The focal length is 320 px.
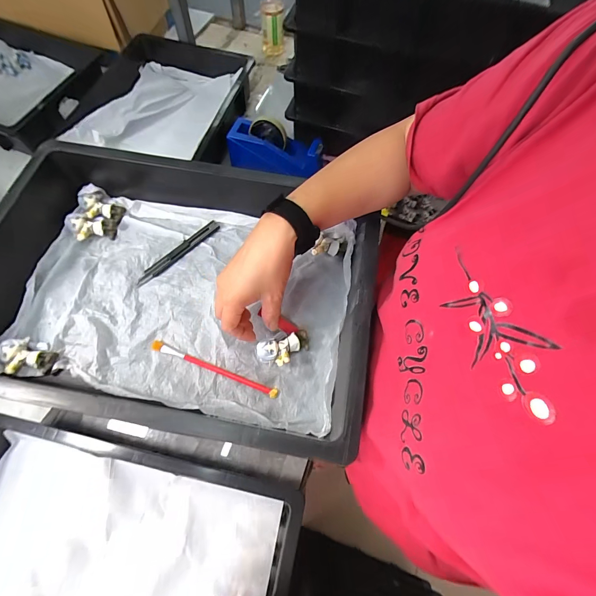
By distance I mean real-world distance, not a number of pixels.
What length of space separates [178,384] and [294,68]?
0.527m

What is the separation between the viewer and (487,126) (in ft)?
0.767

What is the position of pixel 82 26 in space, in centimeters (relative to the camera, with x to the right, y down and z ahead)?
(-48.8, -61.6, 71.4)

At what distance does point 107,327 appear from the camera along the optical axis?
392mm

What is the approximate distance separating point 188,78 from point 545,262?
79.3 centimetres

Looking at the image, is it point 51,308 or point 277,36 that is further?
point 277,36

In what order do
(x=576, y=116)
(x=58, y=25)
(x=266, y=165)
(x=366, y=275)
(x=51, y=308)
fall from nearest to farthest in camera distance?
1. (x=576, y=116)
2. (x=366, y=275)
3. (x=51, y=308)
4. (x=266, y=165)
5. (x=58, y=25)

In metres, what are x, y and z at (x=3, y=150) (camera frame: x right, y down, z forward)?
(-0.658, -0.329, 0.705)

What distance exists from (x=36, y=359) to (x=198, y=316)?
186mm

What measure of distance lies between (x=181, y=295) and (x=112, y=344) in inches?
3.93

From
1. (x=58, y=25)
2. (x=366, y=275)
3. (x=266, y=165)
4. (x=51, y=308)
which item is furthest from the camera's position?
(x=58, y=25)

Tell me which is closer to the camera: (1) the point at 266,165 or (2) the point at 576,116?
(2) the point at 576,116

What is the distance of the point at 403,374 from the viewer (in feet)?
0.819

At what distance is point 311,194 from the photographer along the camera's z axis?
12.34 inches

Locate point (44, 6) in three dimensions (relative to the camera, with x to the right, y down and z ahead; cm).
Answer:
(-55.7, -64.2, 69.4)

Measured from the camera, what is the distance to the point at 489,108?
0.769ft

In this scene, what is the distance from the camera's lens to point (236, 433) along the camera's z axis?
27.5cm

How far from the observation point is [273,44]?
2.267ft

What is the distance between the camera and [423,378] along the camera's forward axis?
229 mm

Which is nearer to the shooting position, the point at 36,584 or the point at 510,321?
the point at 510,321

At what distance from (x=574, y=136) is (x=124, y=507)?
0.592 m

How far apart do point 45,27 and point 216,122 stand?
0.530 m

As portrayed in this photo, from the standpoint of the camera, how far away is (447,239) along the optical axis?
244mm
